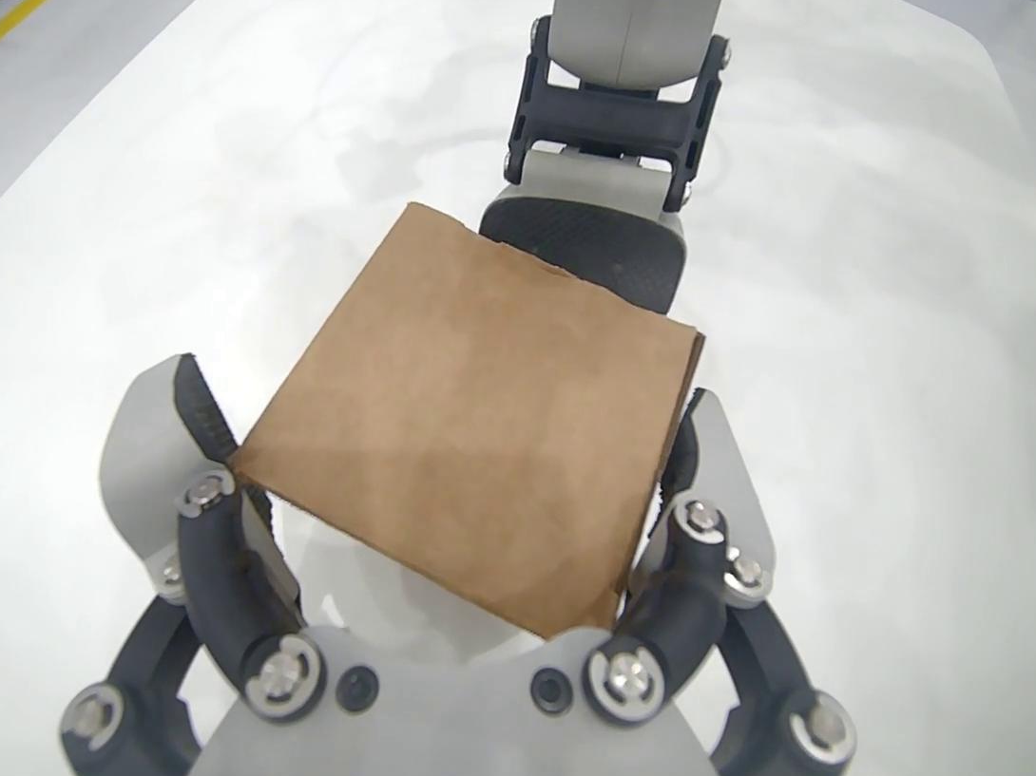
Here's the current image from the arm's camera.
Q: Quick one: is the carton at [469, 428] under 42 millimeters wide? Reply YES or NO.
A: NO
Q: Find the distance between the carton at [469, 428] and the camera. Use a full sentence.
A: The carton at [469, 428] appears at a camera distance of 94 millimeters.
